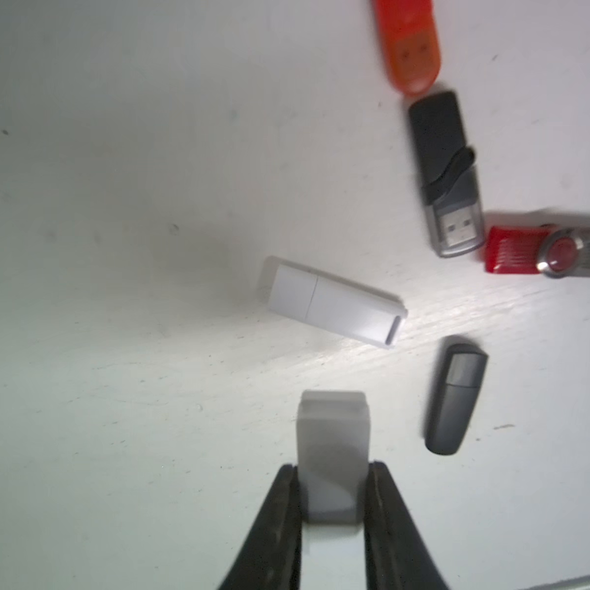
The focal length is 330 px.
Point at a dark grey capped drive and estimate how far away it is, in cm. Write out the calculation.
Position in the image: (455, 398)
Opposite edges: (438, 453), (470, 344)
Size in pixels = √((470 - 438)² + (453 - 344)²) = 114 px
Actual size ≈ 5.3 cm
Distance = focal length · actual size / size in pixels = 330 · 5.3 / 114 = 15.3 cm
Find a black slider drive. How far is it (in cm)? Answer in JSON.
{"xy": [445, 168], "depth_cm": 11.8}
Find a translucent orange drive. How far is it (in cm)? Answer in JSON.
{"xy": [412, 46], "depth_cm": 10.7}
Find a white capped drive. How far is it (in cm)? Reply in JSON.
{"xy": [333, 301], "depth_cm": 13.3}
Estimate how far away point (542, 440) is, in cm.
16.6
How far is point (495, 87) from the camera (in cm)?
11.7
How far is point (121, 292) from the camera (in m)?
0.14
